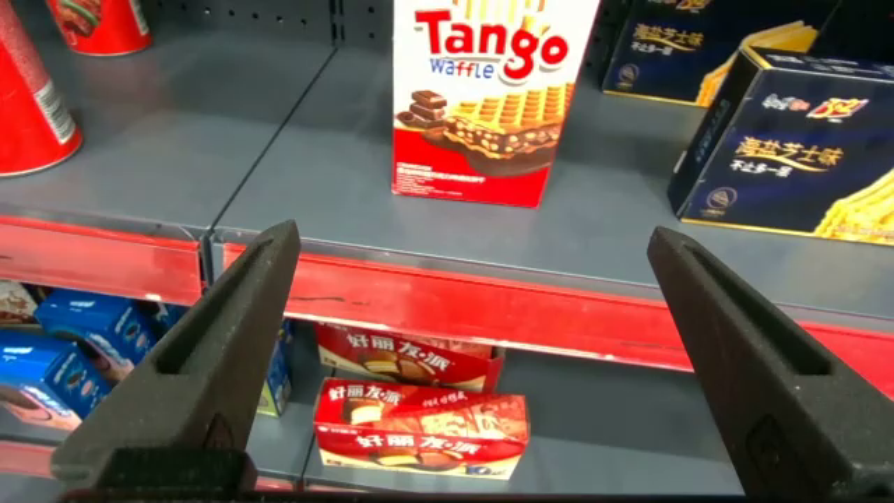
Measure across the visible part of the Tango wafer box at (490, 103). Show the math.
Physical span ≈ 9.7 cm
Endpoints: (393, 102), (571, 104)
Span in pixels = √((571 - 393)² + (104 - 102)²) = 178 px
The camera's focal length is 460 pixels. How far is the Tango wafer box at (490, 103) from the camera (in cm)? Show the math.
Depth = focal length × physical span / span in pixels = 460 × 9.7 / 178 = 25.1 cm
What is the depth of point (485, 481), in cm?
55.3
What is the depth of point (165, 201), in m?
0.28
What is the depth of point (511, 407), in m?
0.51
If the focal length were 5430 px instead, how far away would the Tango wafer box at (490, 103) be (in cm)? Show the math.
Depth = focal length × physical span / span in pixels = 5430 × 9.7 / 178 = 295.9 cm
